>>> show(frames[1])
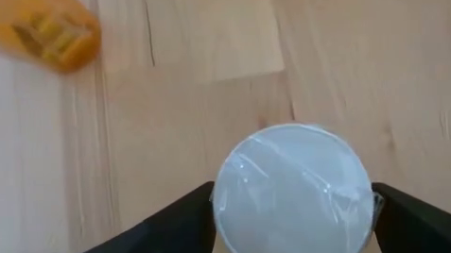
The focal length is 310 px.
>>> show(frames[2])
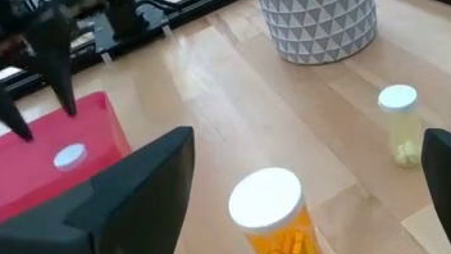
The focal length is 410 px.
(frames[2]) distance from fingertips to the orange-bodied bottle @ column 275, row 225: 137 mm.
